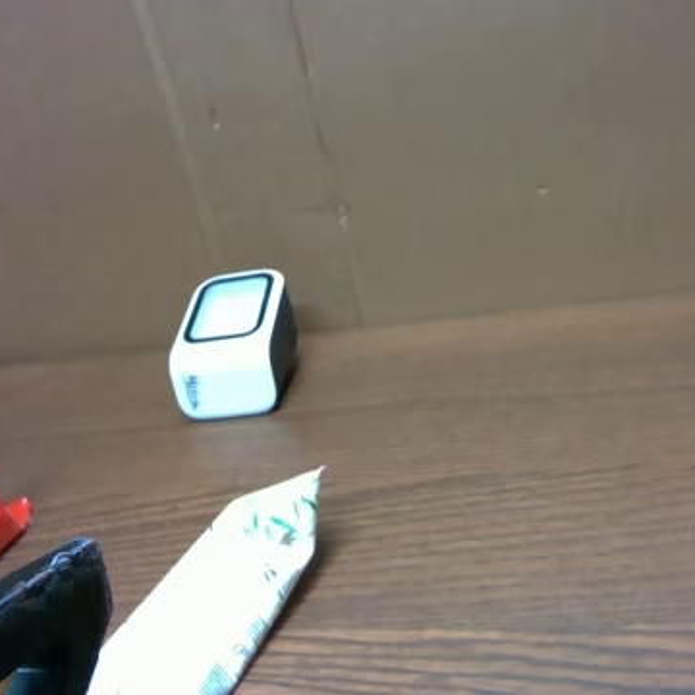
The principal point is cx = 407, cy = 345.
**where's the pale green packet relative to the fingertips? xyz in m, axes x right, y down, z forward**
(-0.103, 0.102, 0.184)

